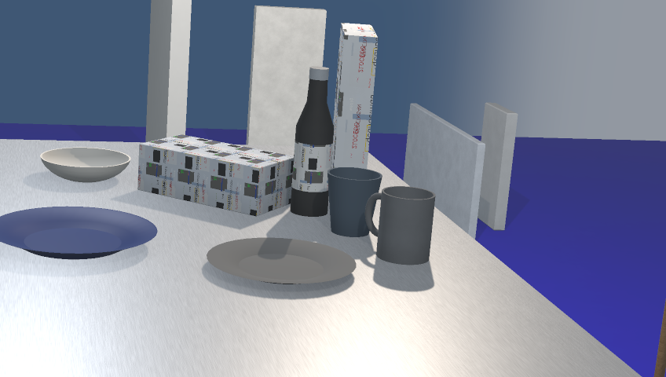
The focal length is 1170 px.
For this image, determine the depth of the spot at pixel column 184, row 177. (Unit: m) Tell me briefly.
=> The camera is 1.86 m from the spot at pixel column 184, row 177.
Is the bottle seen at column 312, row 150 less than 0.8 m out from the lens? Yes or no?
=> no
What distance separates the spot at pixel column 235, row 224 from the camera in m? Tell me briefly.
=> 1.76 m, roughly.
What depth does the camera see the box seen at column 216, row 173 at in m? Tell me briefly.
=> It's roughly 1.83 m from the lens.
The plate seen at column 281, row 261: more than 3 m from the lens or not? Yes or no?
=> no
